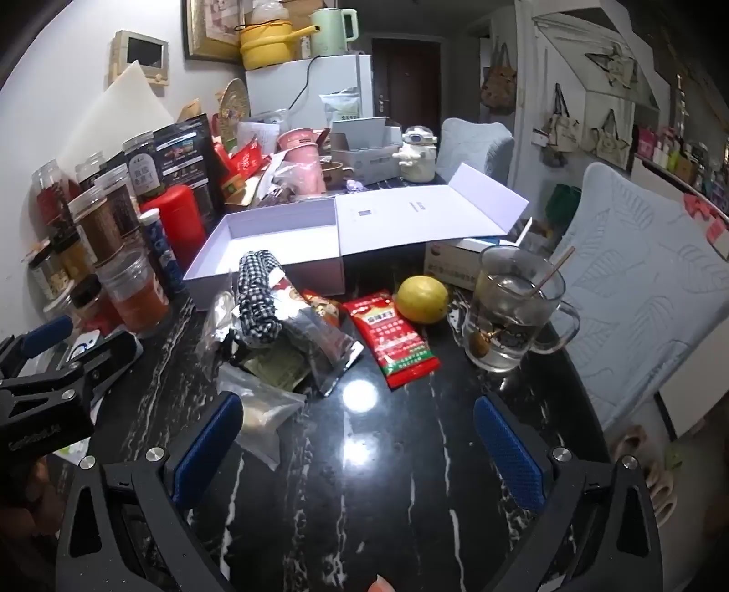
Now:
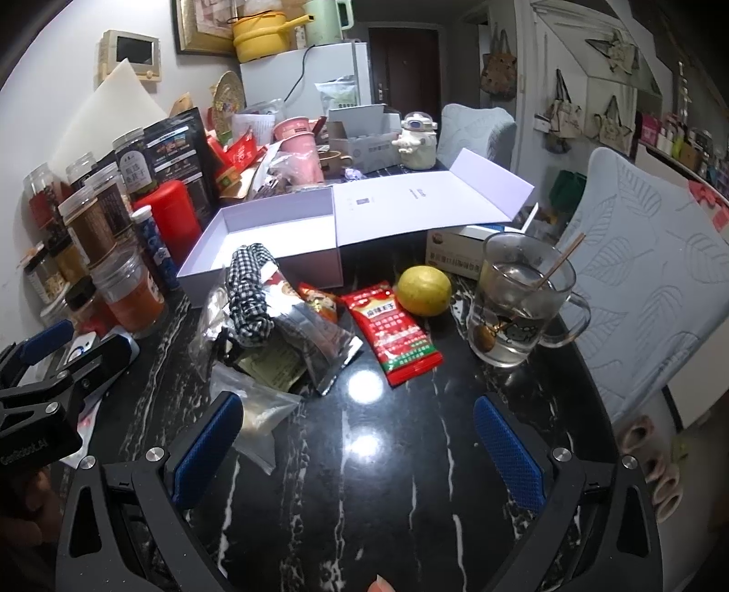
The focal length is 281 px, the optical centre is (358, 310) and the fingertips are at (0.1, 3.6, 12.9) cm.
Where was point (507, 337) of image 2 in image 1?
[501, 343]
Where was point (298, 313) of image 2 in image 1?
[305, 317]
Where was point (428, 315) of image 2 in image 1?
[426, 323]
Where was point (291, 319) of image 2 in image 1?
[298, 322]
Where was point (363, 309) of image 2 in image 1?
[364, 316]
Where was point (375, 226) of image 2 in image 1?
[376, 237]
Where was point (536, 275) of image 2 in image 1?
[529, 286]
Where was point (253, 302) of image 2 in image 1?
[263, 305]
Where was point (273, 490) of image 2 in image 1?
[276, 486]
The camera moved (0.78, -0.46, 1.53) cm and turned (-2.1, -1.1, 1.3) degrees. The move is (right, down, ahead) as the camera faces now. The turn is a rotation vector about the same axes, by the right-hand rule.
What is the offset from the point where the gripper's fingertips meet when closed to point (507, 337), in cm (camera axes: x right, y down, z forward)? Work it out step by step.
In image 1: (501, 343)
Lens distortion: too large to triangulate
Depth by eye ~ 21.6 cm
Right of the camera ~ 12.8 cm
Down from the camera ~ 2.3 cm
From the fingertips = (right, down, depth) - fingertips = (12.8, 2.3, 21.6) - (0.1, 3.6, 12.9) = (12.7, -1.3, 8.7) cm
Between the fingers? no
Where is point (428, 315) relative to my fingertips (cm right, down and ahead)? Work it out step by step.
In image 1: (426, 323)
Lens distortion: small
Corrected for the turn = (426, 323) rotated by (2.1, 1.1, -1.3) degrees = (432, 311)
Shift in x = 432 - 428 = 4 px, too small to triangulate
Depth by eye ~ 29.2 cm
Right of the camera ~ 7.5 cm
Down from the camera ~ 0.5 cm
From the fingertips = (right, down, depth) - fingertips = (7.5, 0.5, 29.2) - (0.1, 3.6, 12.9) = (7.4, -3.1, 16.3) cm
Between the fingers? no
